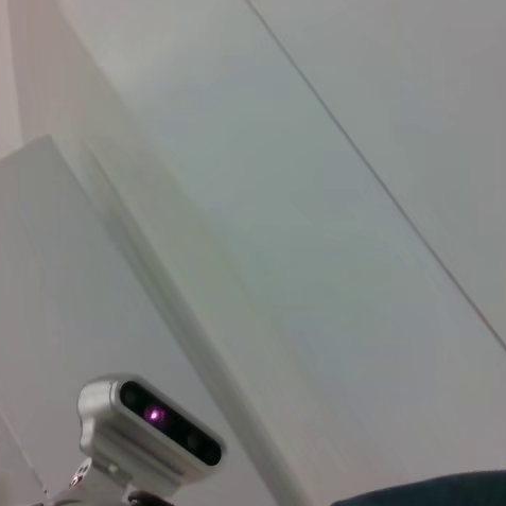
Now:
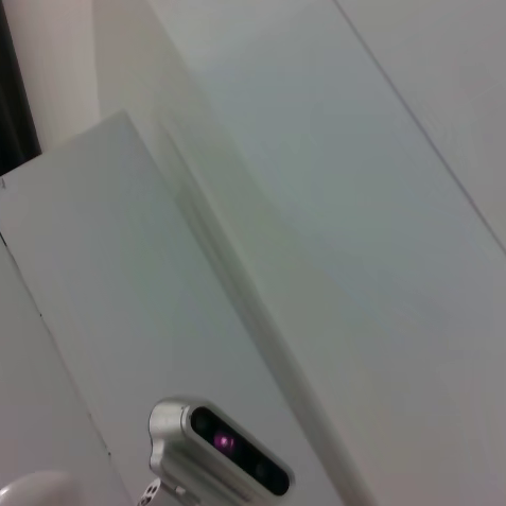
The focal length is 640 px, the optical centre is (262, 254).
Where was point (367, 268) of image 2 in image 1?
[296, 273]
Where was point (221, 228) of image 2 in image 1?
[151, 248]
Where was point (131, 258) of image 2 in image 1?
[59, 283]
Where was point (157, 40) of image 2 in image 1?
[79, 62]
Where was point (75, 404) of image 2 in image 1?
[5, 438]
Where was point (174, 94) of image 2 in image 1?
[98, 115]
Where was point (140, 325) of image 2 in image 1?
[71, 351]
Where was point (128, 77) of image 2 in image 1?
[51, 101]
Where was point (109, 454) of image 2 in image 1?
[43, 488]
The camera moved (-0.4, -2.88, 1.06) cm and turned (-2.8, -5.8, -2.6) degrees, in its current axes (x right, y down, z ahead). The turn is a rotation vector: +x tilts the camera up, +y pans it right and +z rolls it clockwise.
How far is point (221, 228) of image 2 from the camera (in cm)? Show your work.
Match in image 1: (151, 248)
Lens distortion: small
With the camera's turn undone = (151, 248) rotated by (2.8, 5.8, 2.6) degrees = (218, 213)
Parallax in y = 213 − 228 = -15 px
Pixels from centre = 213 − 254 = -41 px
Depth = (focal length × move down − pixels from centre × move ahead) / parallax = (640 × (-2.88) − (-41) × 1.06) / (-15) = (-1843.2 − (-43.46)) / (-15) = -1799.74 / (-15) = 120.0 cm
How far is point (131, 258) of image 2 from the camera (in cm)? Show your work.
Match in image 1: (59, 283)
Lens distortion: small
With the camera's turn undone = (59, 283) rotated by (2.8, 5.8, 2.6) degrees = (128, 244)
Parallax in y = 244 − 258 = -14 px
Pixels from centre = 244 − 254 = -10 px
Depth = (focal length × move down − pixels from centre × move ahead) / parallax = (640 × (-2.88) − (-10) × 1.06) / (-14) = (-1843.2 − (-10.6)) / (-14) = -1832.6 / (-14) = 130.9 cm
